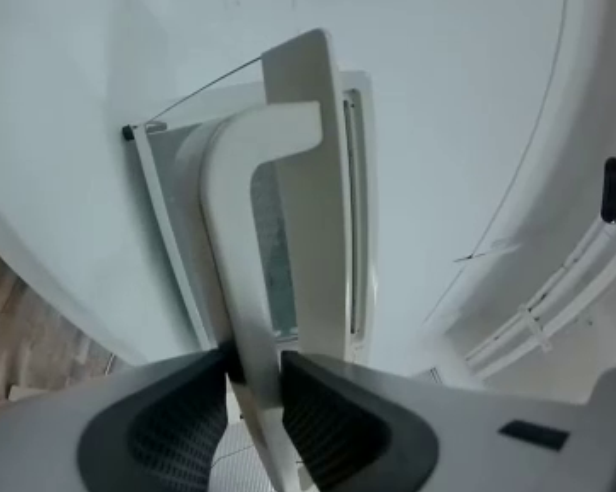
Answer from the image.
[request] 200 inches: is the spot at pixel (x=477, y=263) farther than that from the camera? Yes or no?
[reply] No
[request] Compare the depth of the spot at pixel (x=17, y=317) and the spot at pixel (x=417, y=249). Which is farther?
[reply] spot at pixel (x=417, y=249)
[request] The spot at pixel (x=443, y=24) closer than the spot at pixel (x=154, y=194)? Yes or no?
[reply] No
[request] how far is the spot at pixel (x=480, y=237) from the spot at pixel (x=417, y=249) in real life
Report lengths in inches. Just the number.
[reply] 18.7
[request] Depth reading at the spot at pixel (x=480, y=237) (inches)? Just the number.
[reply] 55.8
